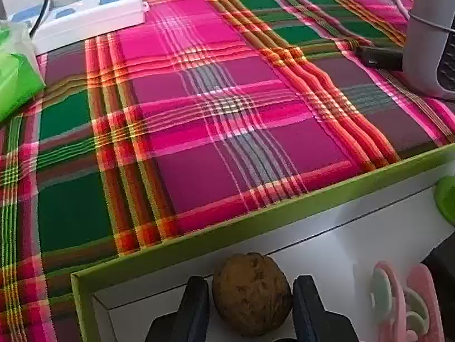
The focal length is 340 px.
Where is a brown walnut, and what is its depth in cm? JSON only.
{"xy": [251, 294], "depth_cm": 10.8}
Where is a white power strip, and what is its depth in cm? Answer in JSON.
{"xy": [88, 9], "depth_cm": 23.6}
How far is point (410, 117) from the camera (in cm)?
21.0
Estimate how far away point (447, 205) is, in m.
0.158
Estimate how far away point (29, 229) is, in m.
0.141
